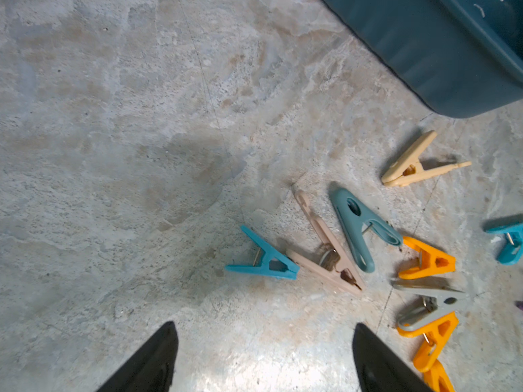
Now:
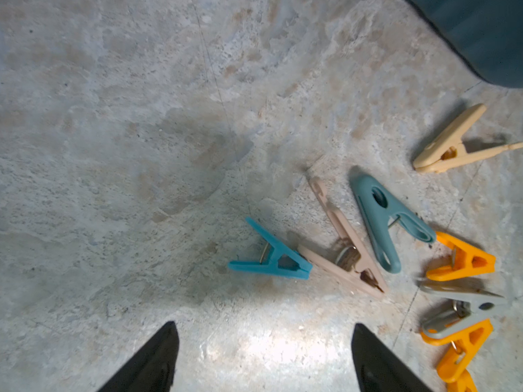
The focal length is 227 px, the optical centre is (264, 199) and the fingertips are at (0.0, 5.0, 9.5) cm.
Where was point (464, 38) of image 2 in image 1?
[415, 79]
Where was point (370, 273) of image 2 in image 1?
[349, 273]
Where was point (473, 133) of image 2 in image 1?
[430, 154]
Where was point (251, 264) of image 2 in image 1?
[245, 267]
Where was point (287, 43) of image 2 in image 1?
[273, 82]
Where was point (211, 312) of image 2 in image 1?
[210, 312]
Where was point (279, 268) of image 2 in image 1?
[270, 269]
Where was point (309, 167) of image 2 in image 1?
[294, 183]
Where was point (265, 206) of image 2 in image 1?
[257, 216]
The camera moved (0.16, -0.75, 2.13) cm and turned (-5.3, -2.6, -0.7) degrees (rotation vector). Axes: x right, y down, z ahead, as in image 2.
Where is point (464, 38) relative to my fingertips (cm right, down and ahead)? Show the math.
Same point in image 1: (415, 79)
Lens distortion: small
With the camera's turn undone = (415, 79) rotated by (5.3, 2.6, 0.7) degrees = (441, 48)
Shift in x = 441 - 464 = -23 px
Pixels from centre = 441 - 264 = 177 px
Depth = (focal length × move right - pixels from centre × move ahead) / shift = (227 × 0.16 - 177 × 2.13) / (-23) = (36.32 - 377.01) / (-23) = -340.69 / (-23) = 14.8 cm
Right of the camera ≈ 13.1 cm
Down from the camera ≈ -9.9 cm
From the fingertips = (right, down, depth) - fingertips = (13.1, -9.9, 14.8) - (0.0, 5.0, 9.5) = (13.1, -14.9, 5.3) cm
Is that point where the fingertips would close? no
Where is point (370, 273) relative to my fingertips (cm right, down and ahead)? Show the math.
Same point in image 1: (349, 273)
Lens distortion: small
With the camera's turn undone = (349, 273) rotated by (5.3, 2.6, 0.7) degrees = (358, 253)
Shift in y = 253 - 273 = -20 px
Pixels from centre = 253 - 199 = 54 px
Depth = (focal length × move down - pixels from centre × move ahead) / shift = (227 × (-0.75) - 54 × 2.13) / (-20) = (-170.25 - 115.02) / (-20) = -285.27 / (-20) = 14.3 cm
Right of the camera ≈ 6.6 cm
Down from the camera ≈ 4.3 cm
From the fingertips = (right, down, depth) - fingertips = (6.6, 4.3, 14.3) - (0.0, 5.0, 9.5) = (6.6, -0.7, 4.8) cm
Is that point where the fingertips would close? no
